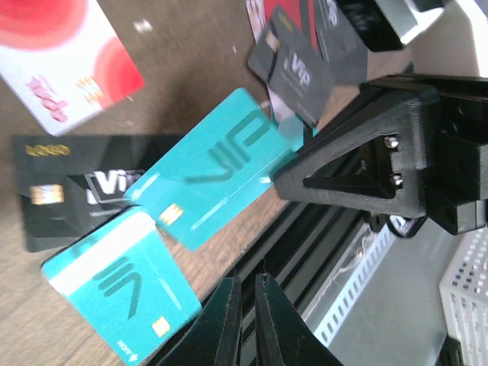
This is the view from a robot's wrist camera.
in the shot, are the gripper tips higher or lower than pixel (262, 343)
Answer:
higher
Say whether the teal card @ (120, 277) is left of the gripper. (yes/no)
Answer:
yes
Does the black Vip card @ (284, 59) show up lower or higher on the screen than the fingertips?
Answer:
higher
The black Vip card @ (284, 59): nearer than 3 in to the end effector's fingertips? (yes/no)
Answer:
no
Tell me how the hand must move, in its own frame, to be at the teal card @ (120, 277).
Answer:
left: 2.8 in, down: 1.8 in, forward: 2.2 in
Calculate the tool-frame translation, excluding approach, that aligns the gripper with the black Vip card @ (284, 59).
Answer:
right: 1.1 in, up: 2.5 in
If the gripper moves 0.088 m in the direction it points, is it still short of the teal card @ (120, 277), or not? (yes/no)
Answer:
no
